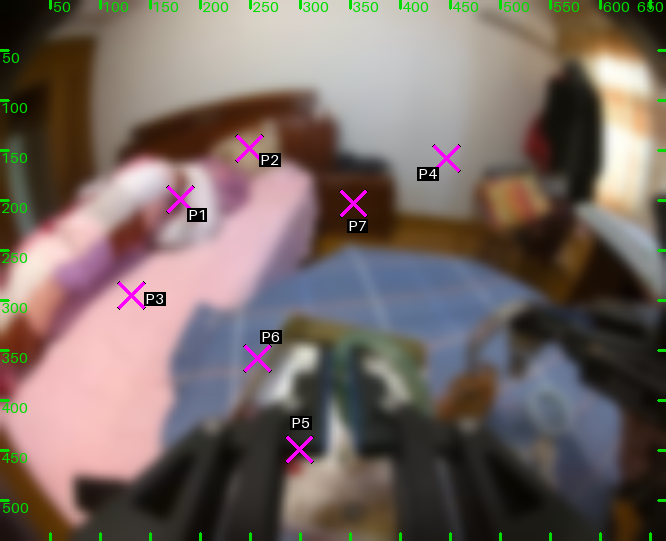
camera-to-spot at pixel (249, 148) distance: 139.7 cm
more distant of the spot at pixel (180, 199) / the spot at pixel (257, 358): The spot at pixel (180, 199)
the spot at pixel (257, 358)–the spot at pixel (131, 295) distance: 57.6 cm
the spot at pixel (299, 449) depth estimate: 6.6 cm
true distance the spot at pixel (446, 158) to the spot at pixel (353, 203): 94.1 cm
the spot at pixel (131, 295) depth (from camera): 55.5 cm
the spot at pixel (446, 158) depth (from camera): 176.1 cm
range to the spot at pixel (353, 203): 164.5 cm
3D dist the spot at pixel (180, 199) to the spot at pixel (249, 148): 78.3 cm
